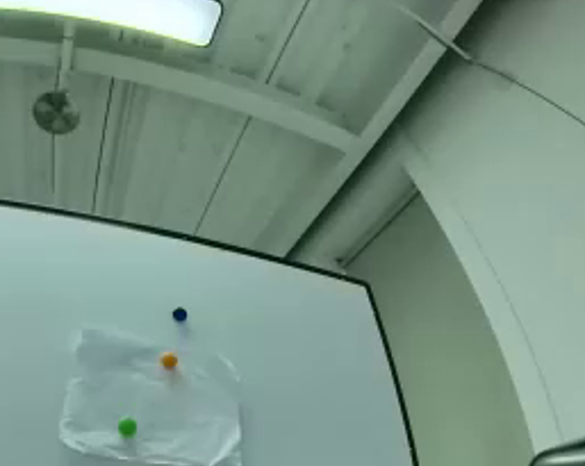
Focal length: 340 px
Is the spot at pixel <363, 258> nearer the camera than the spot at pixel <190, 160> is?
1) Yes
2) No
2
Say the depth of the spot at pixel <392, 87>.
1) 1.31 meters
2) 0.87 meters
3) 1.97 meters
3
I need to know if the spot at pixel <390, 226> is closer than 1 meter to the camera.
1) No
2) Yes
1
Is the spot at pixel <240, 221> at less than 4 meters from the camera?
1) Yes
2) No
1
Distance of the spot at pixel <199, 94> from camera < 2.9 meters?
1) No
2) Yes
2
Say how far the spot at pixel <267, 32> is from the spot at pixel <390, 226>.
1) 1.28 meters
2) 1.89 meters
1
